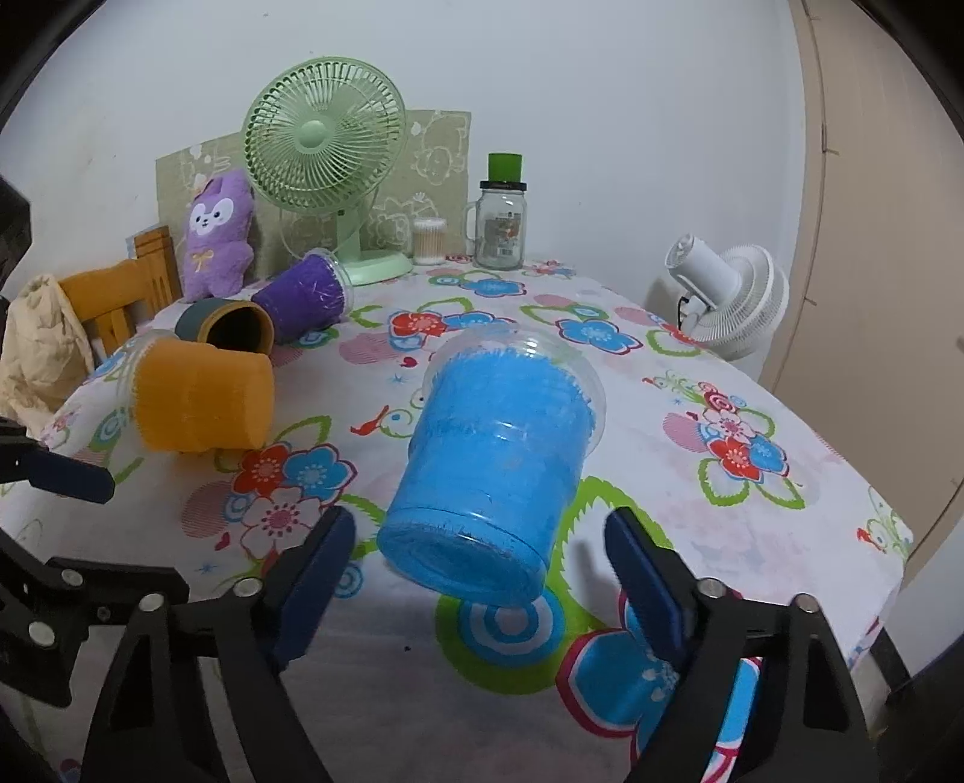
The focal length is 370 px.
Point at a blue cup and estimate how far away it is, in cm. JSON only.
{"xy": [494, 464], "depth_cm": 10.3}
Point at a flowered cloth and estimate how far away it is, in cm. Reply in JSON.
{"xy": [754, 530], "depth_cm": 14.1}
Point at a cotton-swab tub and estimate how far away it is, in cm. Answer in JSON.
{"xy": [429, 241], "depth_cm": 55.6}
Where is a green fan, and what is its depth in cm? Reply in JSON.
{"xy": [326, 139], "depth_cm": 31.8}
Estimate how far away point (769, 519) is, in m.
0.146
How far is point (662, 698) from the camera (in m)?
0.084
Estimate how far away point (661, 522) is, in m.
0.151
